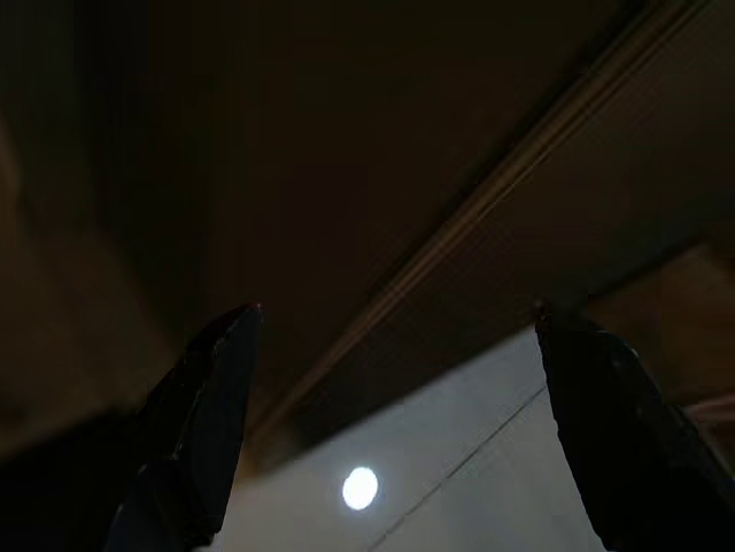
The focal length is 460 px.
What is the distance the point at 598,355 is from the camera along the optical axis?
0.269 ft

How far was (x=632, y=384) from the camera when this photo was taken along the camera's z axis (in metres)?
0.075

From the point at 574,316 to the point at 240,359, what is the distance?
0.073m

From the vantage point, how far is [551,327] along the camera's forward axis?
0.101 m

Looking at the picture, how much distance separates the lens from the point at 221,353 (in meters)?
0.084

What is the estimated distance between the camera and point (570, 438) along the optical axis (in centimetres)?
8.7

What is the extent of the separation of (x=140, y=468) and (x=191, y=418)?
0.035 feet

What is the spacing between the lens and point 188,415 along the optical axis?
2.80 inches

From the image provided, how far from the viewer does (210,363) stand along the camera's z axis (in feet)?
0.259

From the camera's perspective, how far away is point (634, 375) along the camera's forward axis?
0.249ft

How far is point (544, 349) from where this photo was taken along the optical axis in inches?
3.96

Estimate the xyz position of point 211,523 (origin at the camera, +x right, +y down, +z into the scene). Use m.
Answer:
(-0.026, 0.042, 0.077)

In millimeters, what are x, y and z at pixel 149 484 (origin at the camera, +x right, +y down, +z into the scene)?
(-30, 29, 63)

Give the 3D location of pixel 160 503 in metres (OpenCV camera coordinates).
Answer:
(-0.030, 0.033, 0.066)
